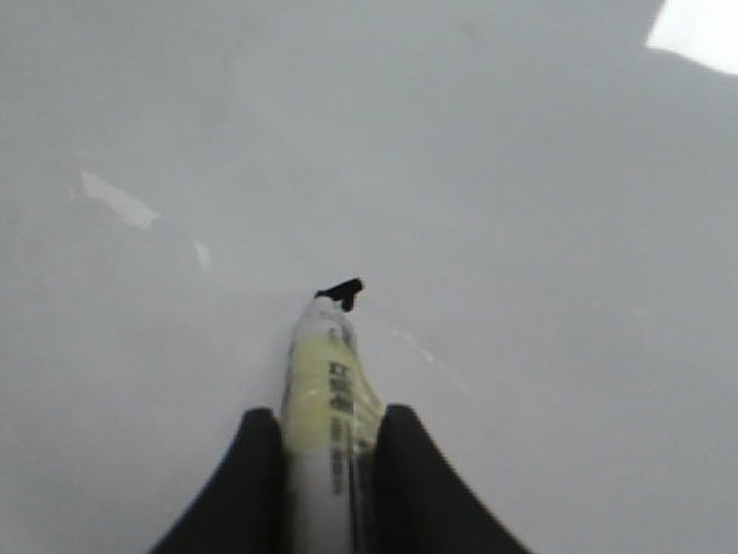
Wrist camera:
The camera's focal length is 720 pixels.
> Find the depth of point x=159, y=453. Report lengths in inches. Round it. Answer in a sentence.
Measured from the camera, point x=159, y=453 is 8 inches away.
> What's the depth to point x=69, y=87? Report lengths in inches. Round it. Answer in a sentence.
Seen from the camera, point x=69, y=87 lies at a depth of 9 inches.
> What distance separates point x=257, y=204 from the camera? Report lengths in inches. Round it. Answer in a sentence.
Point x=257, y=204 has a depth from the camera of 8 inches.
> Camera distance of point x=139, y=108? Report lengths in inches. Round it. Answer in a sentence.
In this image, the depth of point x=139, y=108 is roughly 8 inches.
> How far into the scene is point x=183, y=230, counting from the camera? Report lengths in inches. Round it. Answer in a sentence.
Point x=183, y=230 appears at a camera distance of 8 inches.
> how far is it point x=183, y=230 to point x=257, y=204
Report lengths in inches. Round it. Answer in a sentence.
The vector from point x=183, y=230 to point x=257, y=204 has a length of 1 inch.
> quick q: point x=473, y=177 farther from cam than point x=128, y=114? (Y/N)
N
